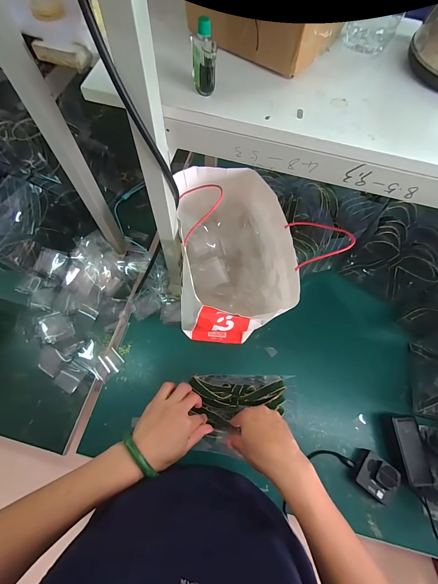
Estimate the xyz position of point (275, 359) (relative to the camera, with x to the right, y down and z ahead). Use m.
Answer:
(0.141, 0.169, 0.690)

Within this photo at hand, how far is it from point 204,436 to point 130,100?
0.47 metres

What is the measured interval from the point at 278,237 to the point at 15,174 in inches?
26.17

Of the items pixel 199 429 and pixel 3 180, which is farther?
pixel 3 180

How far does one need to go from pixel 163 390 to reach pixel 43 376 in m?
0.39

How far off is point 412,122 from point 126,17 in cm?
33.4

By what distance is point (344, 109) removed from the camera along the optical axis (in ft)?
1.12

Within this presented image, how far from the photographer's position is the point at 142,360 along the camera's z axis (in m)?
0.67

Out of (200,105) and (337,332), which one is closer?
(200,105)

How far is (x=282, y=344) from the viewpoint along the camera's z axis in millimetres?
697

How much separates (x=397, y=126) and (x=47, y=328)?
82.3 centimetres

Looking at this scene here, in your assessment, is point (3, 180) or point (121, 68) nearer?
point (121, 68)

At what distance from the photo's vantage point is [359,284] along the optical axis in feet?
2.62

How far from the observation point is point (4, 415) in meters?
0.64

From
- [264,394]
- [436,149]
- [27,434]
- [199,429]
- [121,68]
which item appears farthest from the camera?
[27,434]

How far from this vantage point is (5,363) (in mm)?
669

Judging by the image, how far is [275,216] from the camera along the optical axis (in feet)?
1.95

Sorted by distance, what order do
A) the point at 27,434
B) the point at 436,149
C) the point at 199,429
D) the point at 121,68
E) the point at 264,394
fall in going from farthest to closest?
1. the point at 27,434
2. the point at 264,394
3. the point at 199,429
4. the point at 436,149
5. the point at 121,68

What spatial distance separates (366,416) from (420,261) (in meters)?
0.39

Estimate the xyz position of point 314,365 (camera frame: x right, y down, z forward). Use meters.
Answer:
(0.235, 0.182, 0.680)

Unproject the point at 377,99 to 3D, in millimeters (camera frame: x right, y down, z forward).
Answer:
(201, -244, 350)

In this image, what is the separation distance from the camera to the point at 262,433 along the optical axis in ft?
1.22

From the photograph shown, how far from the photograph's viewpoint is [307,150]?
331mm
